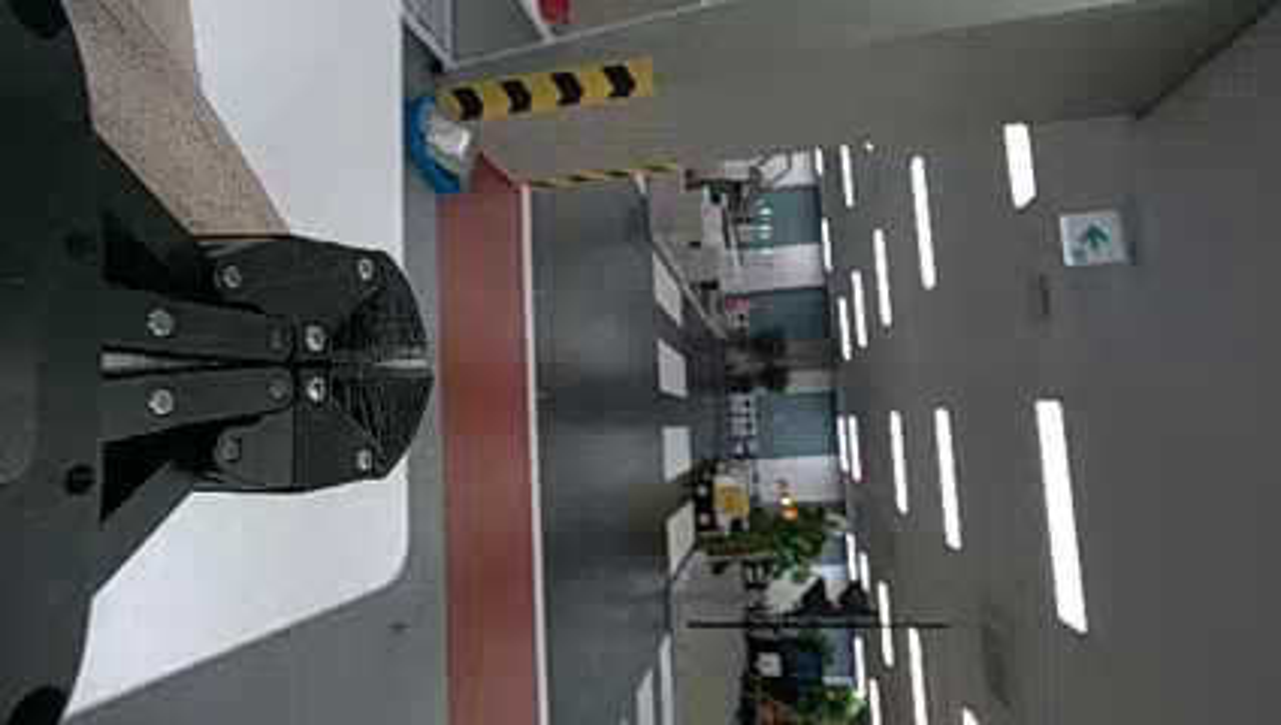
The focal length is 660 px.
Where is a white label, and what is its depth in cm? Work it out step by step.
Location: (1092, 234)
Edges: (1061, 242), (1121, 235)
Size in the image = √((1121 − 1061)² + (242 − 235)²) = 60 px
Physical size ≈ 23.9 cm
Distance = focal length × physical size / size in the image = 660 × 23.9 / 60 = 262.9 cm
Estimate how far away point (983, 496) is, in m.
5.119
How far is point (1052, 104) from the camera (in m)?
2.542
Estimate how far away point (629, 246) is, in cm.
582.8
